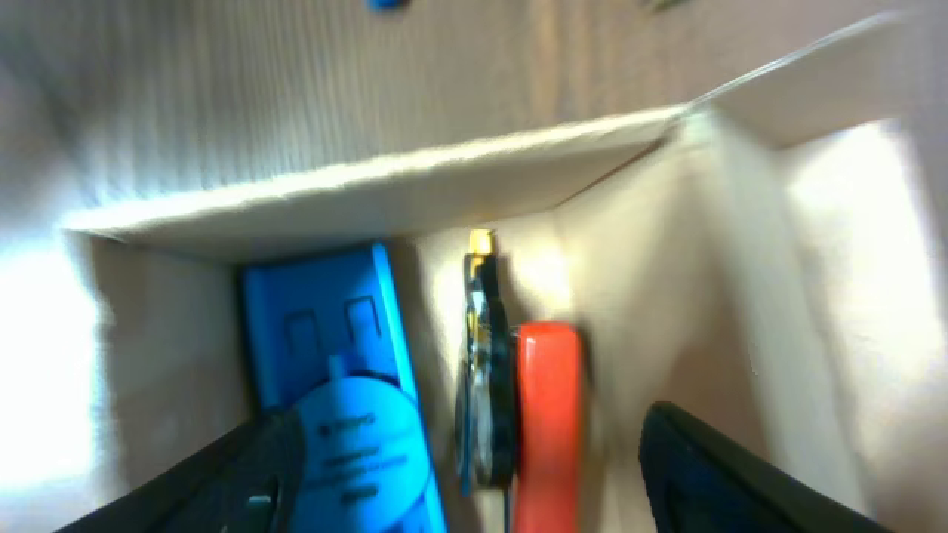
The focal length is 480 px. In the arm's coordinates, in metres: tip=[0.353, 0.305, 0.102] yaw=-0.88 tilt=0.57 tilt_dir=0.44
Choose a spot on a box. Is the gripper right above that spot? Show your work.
Box: at (633, 202)
Spot straight below the gripper: (430, 380)
Error right in the image ≈ 0.055 m
Error up in the image ≈ 0.060 m
Image right, in the arm's axes = (cos(yaw), sin(yaw)) = (cos(-0.88), sin(-0.88)) = (0.637, -0.771)
Image up, in the arm's axes = (-sin(yaw), cos(yaw)) = (0.771, 0.637)
Move = error right × image right + error up × image up = 0.055 × (0.637, -0.771) + 0.060 × (0.771, 0.637) = (0.081, -0.004) m
Goal = tip + move = (0.353, 0.305) + (0.081, -0.004) = (0.434, 0.301) m
Length of the move = √(0.081² + (-0.004)²) = 0.081 m
Lined up (within 0.02 m)? 0.081 ≥ 0.02, so no
